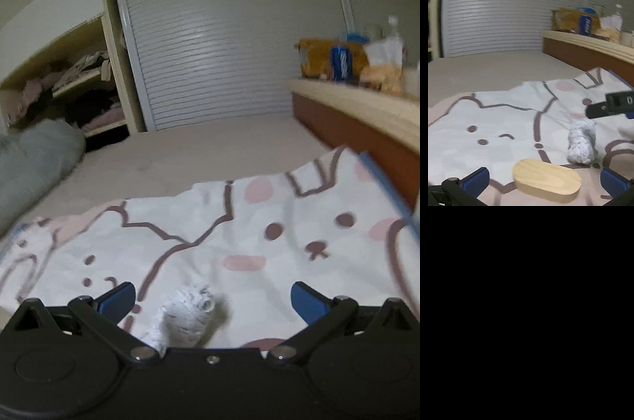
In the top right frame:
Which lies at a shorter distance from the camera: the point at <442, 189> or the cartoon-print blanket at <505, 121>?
point at <442, 189>

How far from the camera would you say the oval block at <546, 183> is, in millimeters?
182

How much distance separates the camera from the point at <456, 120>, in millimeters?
329

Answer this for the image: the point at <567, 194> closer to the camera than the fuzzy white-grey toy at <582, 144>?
yes

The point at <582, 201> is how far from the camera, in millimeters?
174

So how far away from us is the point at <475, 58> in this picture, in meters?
0.851

